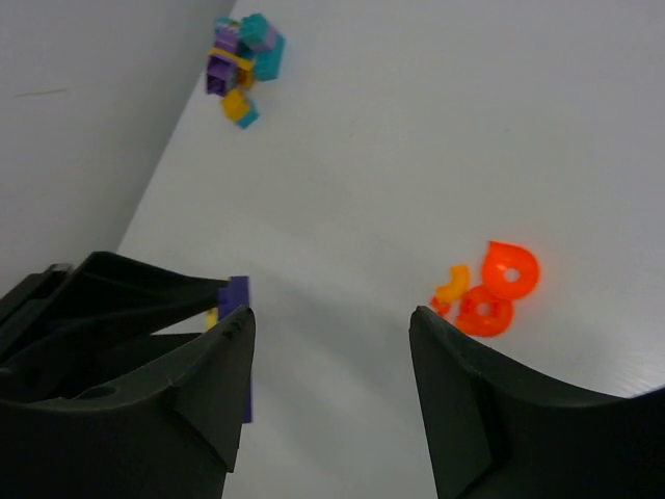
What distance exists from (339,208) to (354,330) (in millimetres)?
140

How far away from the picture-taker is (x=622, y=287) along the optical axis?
31.4 cm

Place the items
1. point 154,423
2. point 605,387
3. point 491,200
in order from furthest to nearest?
point 491,200
point 605,387
point 154,423

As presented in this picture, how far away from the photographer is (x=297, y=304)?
0.472 metres

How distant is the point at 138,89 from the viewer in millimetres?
696

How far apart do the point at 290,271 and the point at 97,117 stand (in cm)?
45.5

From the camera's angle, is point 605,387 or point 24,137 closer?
point 605,387

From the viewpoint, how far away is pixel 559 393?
0.230 feet

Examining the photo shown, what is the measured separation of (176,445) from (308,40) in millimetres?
595

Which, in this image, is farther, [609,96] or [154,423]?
[609,96]

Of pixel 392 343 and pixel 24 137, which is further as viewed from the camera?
pixel 24 137

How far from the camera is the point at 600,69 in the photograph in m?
0.359

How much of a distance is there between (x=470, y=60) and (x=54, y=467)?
477 mm

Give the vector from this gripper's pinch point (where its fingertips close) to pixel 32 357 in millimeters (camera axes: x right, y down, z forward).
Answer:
(-115, 17, 7)

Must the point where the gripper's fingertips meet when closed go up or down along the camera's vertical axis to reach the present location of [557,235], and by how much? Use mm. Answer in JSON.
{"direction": "up", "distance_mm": 38}

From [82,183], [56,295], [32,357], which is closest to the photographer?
[32,357]

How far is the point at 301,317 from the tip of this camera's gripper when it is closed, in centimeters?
32.2

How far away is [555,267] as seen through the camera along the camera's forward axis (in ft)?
1.121

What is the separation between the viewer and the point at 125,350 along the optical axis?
23.0 cm

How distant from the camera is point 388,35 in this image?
1.625 feet

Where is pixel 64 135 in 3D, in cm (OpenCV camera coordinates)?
(-43.4, -18.6, 64.3)

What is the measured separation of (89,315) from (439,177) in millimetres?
331

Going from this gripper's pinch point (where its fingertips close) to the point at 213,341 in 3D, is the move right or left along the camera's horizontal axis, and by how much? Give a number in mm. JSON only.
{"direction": "left", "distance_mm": 30}

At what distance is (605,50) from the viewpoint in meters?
0.361

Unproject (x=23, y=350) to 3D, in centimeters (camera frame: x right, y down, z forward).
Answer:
(-11.9, 3.7, 15.4)

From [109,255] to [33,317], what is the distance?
0.064m

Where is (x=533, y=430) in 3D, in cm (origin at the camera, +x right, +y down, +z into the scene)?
(2.8, 2.5, 5.8)
